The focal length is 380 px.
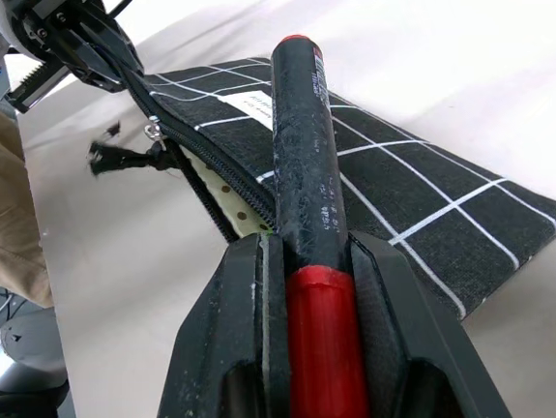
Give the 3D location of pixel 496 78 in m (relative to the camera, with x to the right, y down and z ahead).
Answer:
(0.126, -0.075, 0.221)

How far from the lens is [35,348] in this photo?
0.371 meters

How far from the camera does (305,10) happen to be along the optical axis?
32.7cm

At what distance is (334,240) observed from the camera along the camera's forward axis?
0.089m

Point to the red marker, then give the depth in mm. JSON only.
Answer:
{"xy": [304, 157], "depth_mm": 107}

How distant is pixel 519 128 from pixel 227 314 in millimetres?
197

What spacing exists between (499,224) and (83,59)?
219 mm

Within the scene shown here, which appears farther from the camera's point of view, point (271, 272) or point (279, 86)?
point (279, 86)

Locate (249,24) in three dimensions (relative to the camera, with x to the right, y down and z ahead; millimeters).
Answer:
(-25, -166, 341)

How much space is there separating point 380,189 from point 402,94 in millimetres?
115

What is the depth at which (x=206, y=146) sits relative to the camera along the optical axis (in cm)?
14.6

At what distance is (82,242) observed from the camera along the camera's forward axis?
0.879ft

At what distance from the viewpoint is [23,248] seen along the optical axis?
707mm

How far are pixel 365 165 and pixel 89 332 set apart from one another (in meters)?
0.186

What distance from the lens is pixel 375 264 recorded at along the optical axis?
0.250 feet

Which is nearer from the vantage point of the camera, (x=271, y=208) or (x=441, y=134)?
(x=271, y=208)

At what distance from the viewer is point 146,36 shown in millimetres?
391

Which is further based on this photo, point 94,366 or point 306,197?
point 94,366
